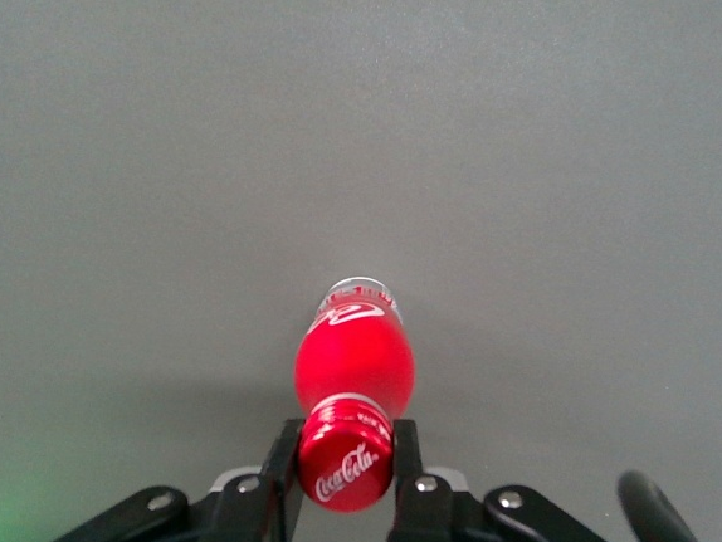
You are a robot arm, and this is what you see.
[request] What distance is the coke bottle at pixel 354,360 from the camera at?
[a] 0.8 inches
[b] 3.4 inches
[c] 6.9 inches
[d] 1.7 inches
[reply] c
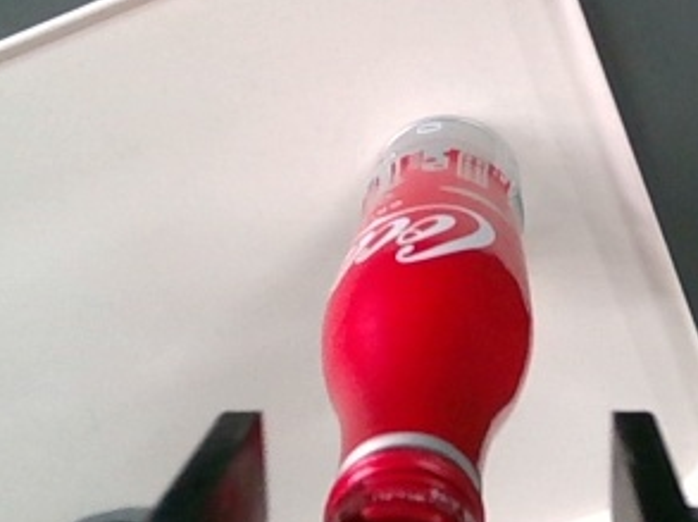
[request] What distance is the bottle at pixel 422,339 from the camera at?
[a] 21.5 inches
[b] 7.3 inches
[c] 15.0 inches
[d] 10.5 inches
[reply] b
